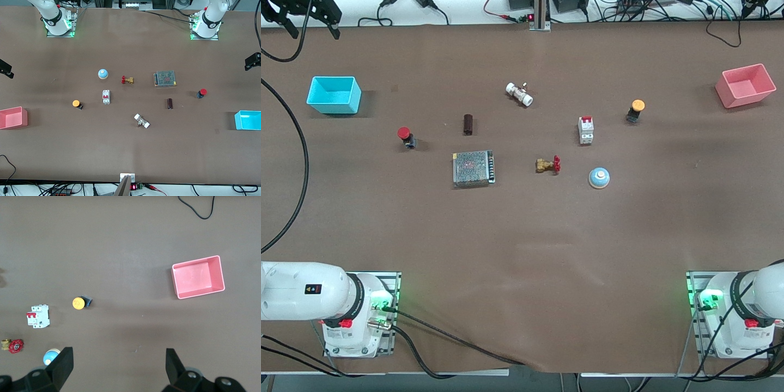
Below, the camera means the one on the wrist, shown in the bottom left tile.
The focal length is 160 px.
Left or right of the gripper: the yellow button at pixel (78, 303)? left
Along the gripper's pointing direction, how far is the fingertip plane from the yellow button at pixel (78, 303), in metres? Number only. 0.337
